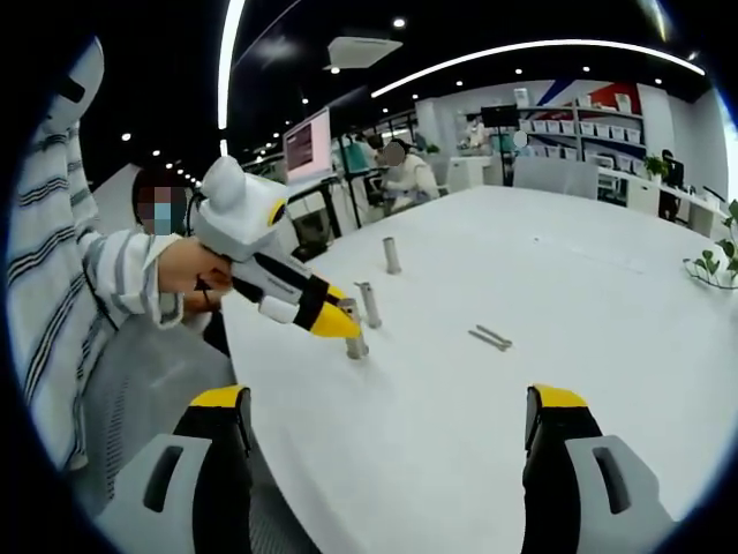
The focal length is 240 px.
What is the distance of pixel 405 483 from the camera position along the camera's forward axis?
141 millimetres

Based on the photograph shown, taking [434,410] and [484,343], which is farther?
[484,343]

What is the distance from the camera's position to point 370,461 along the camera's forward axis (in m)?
0.163

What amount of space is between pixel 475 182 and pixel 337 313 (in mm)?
3481

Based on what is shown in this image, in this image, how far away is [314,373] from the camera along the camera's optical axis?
26.5 cm

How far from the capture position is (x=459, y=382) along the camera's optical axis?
217mm

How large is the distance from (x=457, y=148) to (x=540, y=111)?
2.145 metres

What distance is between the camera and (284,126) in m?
4.321

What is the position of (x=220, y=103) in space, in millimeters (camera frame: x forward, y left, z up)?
(2525, 2626, 2918)

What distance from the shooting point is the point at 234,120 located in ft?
10.873

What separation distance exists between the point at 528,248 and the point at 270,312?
1.510 ft

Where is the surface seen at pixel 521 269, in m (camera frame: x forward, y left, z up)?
(0.365, -0.237, 0.021)

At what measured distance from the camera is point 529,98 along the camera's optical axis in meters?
3.166

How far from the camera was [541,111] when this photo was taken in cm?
310.1

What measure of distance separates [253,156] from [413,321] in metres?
6.069

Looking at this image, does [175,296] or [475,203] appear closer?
[175,296]

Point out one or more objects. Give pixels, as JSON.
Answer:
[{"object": "striped sleeve", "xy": [129, 271]}]

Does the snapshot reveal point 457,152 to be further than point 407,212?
Yes
